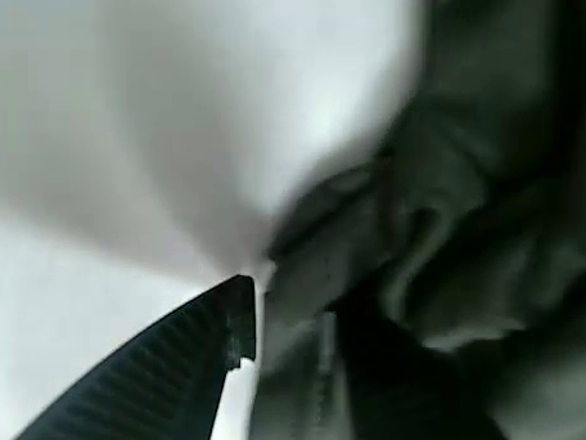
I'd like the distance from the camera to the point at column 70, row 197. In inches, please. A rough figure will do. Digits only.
4
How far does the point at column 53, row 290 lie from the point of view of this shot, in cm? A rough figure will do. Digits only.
13
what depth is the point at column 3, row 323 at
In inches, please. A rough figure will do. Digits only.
5
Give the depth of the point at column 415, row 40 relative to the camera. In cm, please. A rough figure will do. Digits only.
9
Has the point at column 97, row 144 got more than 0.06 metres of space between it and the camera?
yes
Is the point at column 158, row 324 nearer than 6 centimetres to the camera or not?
no
